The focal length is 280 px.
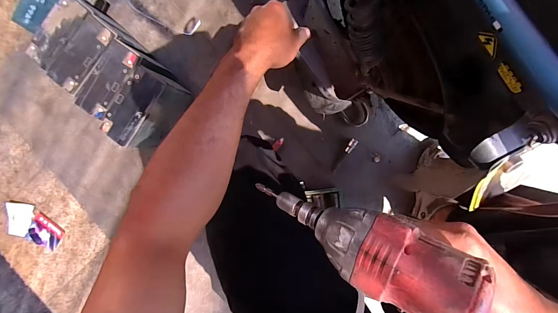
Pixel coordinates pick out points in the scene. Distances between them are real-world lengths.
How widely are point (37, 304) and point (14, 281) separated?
0.094 metres

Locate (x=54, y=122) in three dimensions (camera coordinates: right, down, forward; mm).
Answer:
(-659, -101, 836)

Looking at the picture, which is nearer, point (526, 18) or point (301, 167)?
point (526, 18)

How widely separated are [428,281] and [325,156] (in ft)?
1.901

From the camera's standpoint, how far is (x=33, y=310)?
33.78 inches

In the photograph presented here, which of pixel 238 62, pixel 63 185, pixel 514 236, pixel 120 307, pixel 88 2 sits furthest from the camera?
pixel 63 185

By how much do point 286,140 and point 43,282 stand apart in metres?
0.841

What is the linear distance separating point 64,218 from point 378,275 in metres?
0.951

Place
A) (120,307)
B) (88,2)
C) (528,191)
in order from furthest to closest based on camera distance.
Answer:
(88,2)
(528,191)
(120,307)

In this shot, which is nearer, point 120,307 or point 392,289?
point 392,289

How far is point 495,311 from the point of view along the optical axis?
21.1 centimetres

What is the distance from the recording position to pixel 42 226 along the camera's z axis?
0.841 metres

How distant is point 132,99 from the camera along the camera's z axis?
0.632 metres

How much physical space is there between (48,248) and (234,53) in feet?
2.948

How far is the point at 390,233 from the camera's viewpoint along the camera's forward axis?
20.3 cm

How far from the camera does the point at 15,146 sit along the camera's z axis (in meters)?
0.843

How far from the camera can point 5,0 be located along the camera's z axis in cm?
86.1

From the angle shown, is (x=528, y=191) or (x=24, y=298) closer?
(x=528, y=191)

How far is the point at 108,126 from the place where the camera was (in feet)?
2.094

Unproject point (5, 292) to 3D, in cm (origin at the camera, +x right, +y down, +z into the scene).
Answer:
(-84.8, 42.3, 88.5)

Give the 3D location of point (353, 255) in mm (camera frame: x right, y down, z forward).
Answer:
(55, 73, 211)

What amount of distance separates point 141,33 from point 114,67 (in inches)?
8.80

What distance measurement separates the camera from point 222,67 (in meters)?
0.339
